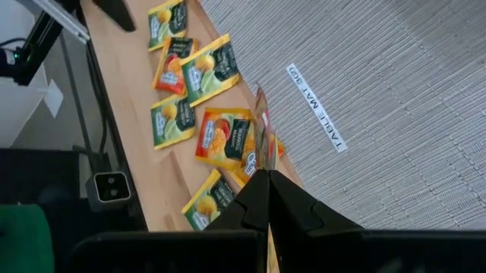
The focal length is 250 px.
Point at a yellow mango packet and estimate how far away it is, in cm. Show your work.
Position in the image: (225, 136)
Opposite edges: (220, 165), (233, 109)
Apparent size = √((233 - 220)² + (165 - 109)²) = 57 px
True size ≈ 6.6 cm
Depth = focal length · true size / apparent size = 250 · 6.6 / 57 = 28.9 cm
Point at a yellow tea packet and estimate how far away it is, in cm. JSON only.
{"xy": [172, 112], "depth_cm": 33.3}
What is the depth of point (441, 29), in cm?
18.8
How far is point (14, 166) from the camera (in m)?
1.679
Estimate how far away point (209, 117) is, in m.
0.300
